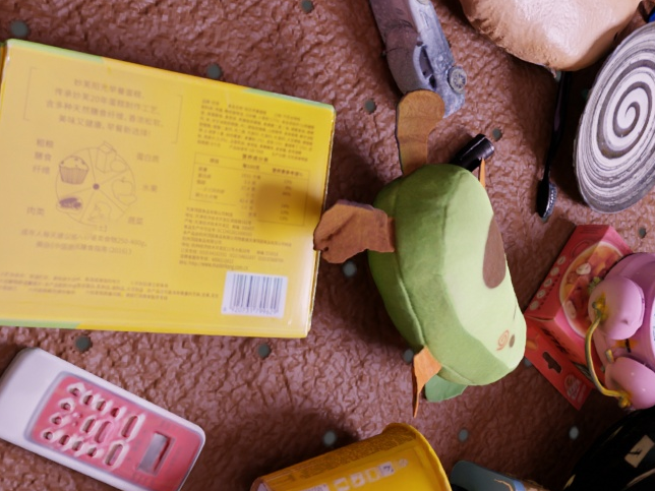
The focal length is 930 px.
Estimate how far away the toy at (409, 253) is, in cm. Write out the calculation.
Edge pixels: (396, 131), (524, 348)
Real span ≈ 18.2 cm
Span in pixels = sqrt((524 - 396)^2 + (348 - 131)^2) = 252 px
Depth = focal length * real span / span in pixels = 930 * 18.2 / 252 = 67.2 cm
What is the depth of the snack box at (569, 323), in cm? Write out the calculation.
Edge pixels: (610, 226), (561, 394)
Real span ≈ 15.3 cm
Span in pixels = sqrt((610 - 561)^2 + (394 - 226)^2) = 175 px
Depth = focal length * real span / span in pixels = 930 * 15.3 / 175 = 81.3 cm
